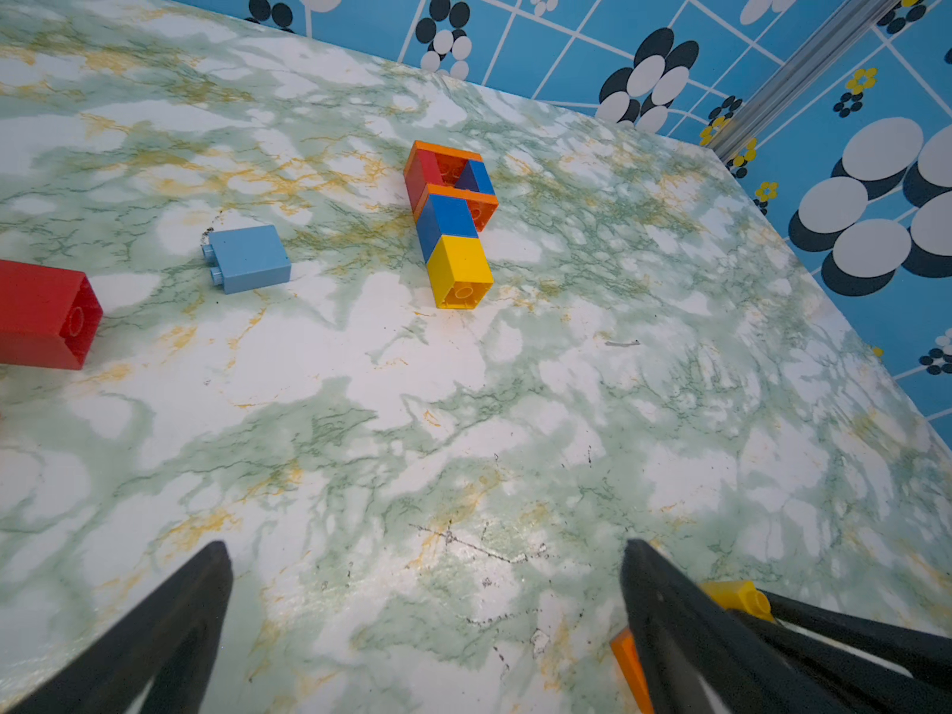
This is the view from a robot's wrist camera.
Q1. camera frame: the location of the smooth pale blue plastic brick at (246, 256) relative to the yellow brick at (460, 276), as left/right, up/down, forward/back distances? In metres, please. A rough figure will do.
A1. 0.13m left; 0.01m up; 0.04m back.

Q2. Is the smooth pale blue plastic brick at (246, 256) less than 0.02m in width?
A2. No.

